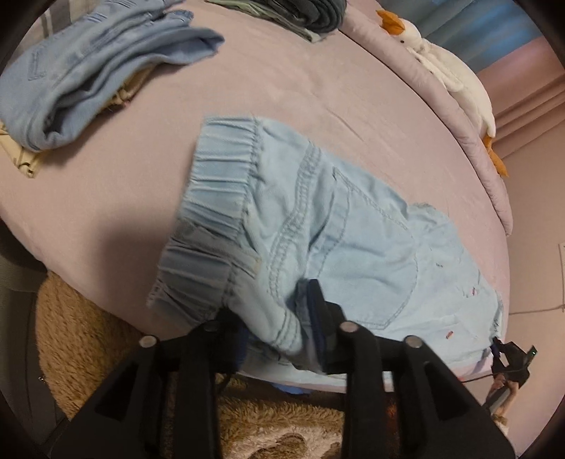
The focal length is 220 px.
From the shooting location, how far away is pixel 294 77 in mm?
221

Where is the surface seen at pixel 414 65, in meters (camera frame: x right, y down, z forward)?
(0.370, -0.467, 0.394)

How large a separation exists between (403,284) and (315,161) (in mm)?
134

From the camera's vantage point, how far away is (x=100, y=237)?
0.339ft

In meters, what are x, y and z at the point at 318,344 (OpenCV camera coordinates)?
(0.013, 0.042, 0.071)

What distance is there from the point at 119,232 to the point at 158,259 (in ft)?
0.109

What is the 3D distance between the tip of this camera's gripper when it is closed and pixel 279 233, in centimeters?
3.3

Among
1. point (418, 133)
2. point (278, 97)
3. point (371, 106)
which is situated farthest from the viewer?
point (418, 133)

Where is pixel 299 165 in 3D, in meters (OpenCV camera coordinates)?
(0.012, -0.047, 0.150)

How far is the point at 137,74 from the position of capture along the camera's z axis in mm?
124

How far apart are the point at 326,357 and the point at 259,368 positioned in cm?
6.6

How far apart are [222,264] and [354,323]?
2.59 inches

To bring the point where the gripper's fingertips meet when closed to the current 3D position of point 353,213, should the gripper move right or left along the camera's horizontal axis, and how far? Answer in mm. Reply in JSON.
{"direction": "right", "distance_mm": 52}

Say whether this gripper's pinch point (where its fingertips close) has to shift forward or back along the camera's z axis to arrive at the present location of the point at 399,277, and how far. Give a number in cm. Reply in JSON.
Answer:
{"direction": "forward", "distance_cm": 4.1}

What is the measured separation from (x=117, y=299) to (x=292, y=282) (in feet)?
0.365

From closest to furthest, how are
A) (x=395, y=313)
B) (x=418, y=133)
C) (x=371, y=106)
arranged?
(x=395, y=313), (x=371, y=106), (x=418, y=133)

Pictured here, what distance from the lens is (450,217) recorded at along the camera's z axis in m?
0.308

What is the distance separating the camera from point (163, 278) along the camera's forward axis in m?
0.099

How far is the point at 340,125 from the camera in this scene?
22.6 centimetres

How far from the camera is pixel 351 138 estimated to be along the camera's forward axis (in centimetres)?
22.8

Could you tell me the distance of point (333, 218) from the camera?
0.146 meters

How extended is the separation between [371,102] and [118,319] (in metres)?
0.406

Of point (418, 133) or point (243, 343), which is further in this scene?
point (418, 133)

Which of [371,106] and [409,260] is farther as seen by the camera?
[371,106]

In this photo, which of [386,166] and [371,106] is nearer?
[386,166]

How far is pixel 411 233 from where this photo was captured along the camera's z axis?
0.196 metres

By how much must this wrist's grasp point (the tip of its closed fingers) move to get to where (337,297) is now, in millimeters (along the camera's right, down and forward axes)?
(40, 15, 20)
